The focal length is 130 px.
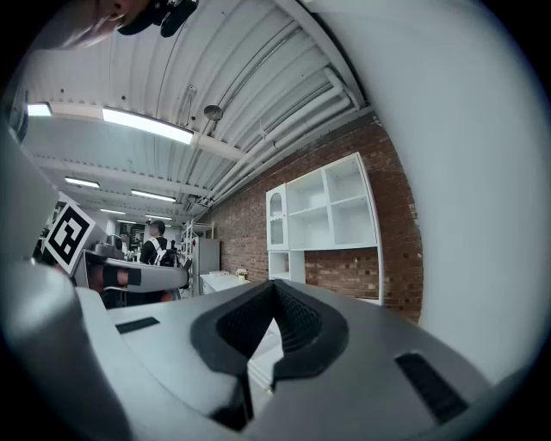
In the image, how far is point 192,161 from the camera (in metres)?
1.963

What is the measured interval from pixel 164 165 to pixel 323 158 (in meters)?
2.713

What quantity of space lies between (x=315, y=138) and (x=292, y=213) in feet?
3.300

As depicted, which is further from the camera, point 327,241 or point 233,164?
point 233,164

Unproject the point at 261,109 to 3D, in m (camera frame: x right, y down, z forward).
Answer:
(-0.181, -1.276, 1.291)

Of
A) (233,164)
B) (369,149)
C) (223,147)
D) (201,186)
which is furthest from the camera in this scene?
(201,186)

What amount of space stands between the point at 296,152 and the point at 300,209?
2.664 feet

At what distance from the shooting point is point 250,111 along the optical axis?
1.319 meters

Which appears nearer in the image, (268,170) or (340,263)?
(340,263)

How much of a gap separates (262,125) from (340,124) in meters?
0.979

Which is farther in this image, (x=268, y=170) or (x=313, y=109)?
(x=268, y=170)

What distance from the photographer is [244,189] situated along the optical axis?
2368mm

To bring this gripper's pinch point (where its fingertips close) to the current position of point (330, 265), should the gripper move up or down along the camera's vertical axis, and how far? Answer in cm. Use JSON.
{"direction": "down", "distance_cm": 41.5}

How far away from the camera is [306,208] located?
1327 mm

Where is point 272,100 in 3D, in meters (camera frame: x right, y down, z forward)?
(-0.045, -1.316, 1.180)

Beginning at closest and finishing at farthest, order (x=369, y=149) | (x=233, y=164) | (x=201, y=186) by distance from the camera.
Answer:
(x=369, y=149) < (x=233, y=164) < (x=201, y=186)

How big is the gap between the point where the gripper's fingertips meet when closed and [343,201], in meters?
0.903

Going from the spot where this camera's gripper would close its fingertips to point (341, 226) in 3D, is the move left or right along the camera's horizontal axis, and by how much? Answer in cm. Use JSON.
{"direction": "right", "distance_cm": 52.1}

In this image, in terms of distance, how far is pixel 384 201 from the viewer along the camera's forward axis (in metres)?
0.877

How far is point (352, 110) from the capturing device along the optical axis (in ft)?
3.086

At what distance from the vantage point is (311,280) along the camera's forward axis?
124.3 cm

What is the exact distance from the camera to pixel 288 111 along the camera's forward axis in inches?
51.49

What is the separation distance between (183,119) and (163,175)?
1.571 m

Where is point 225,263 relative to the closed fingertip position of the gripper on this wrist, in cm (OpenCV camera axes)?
(-105.8, 95.4, 244.2)

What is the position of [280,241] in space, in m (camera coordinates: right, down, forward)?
(0.037, 0.244, 1.239)

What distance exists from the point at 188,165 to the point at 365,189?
104.78 inches

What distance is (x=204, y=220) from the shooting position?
397.1 centimetres
